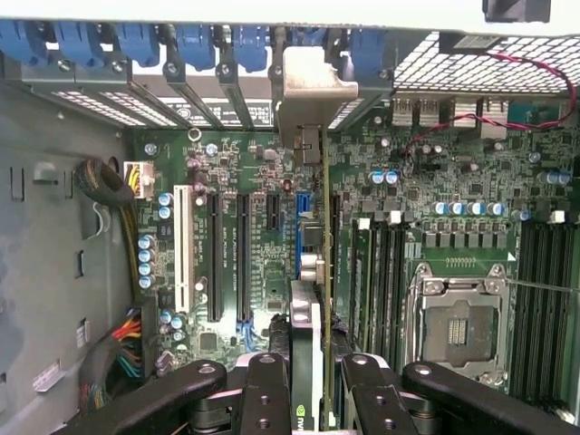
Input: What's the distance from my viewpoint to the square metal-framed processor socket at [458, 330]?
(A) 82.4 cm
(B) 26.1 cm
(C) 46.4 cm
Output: (B)
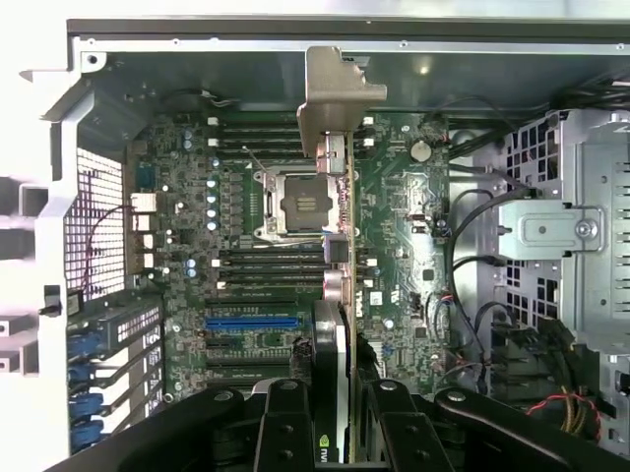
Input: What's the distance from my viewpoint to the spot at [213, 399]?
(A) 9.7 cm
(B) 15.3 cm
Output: (A)
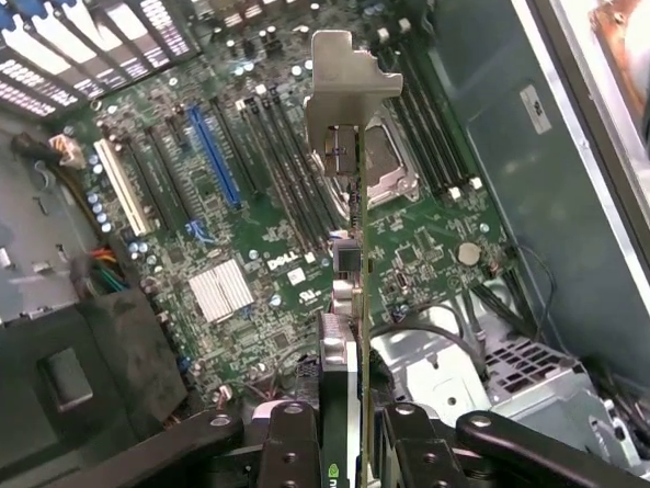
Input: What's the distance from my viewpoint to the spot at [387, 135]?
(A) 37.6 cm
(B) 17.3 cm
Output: (A)
